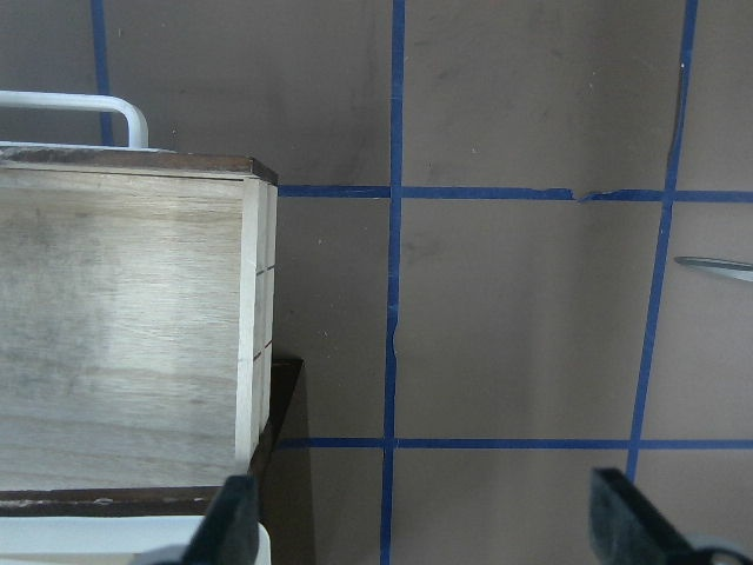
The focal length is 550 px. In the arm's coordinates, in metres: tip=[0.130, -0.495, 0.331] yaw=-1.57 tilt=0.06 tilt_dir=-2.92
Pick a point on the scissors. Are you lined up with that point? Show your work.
Scissors: at (711, 266)
Spot straight below the gripper: (389, 287)
Gap right in the picture ≈ 0.289 m
Gap up in the picture ≈ 0.013 m
Picture right, in the arm's axes = (cos(yaw), sin(yaw)) = (cos(-1.57), sin(-1.57)) = (0.001, -1.000)
Picture up, in the arm's axes = (-sin(yaw), cos(yaw)) = (1.000, 0.001)
Move = gap right × picture right + gap up × picture up = 0.289 × (0.001, -1.000) + 0.013 × (1.000, 0.001) = (0.013, -0.289) m
Target = tip + move = (0.130, -0.495) + (0.013, -0.289) = (0.143, -0.784) m
Distance to move = √(0.013² + (-0.289)²) = 0.289 m
Lined up (within 0.02 m)? 0.289 ≥ 0.02, so no
